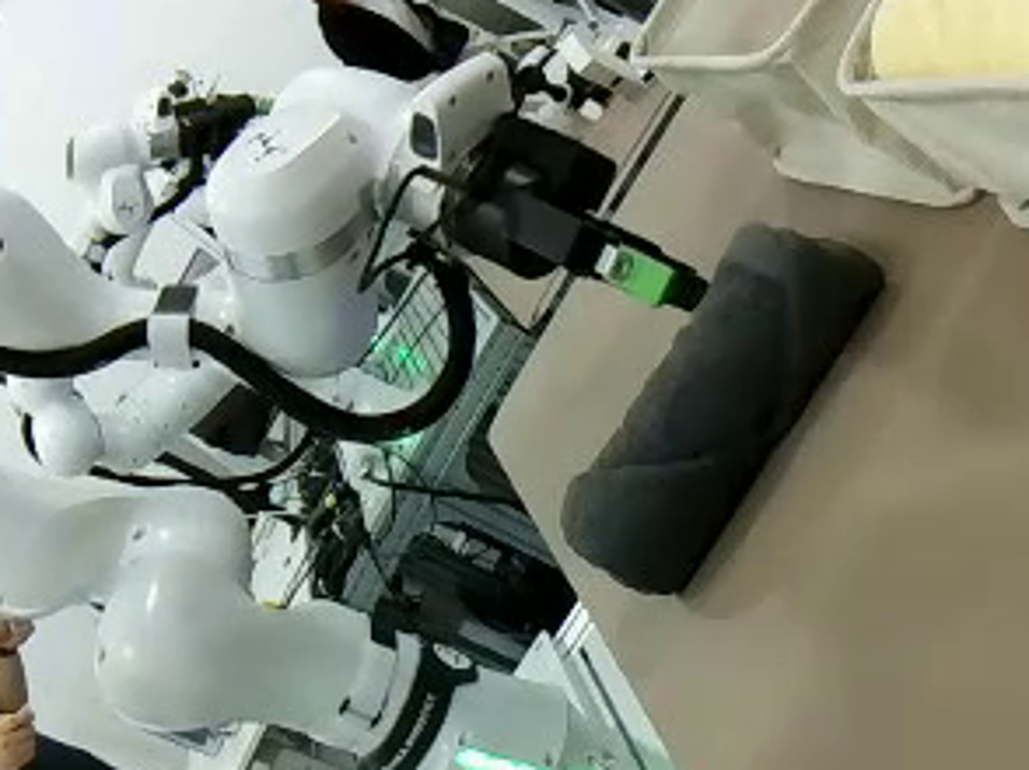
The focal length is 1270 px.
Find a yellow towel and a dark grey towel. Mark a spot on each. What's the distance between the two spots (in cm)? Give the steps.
Yellow towel: at (967, 15), depth: about 44.8 cm
Dark grey towel: at (736, 383), depth: about 65.9 cm
Offset in the image plane: about 14.1 cm
Depth offset = 65.9 - 44.8 = 21.1 cm
Distance = sqrt(offset in the image plane^2 + depth offset^2) = sqrt(14.1^2 + 21.1^2) = 25.4 cm
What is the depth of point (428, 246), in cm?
78.8
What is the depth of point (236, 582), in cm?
94.9
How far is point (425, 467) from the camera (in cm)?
217.9
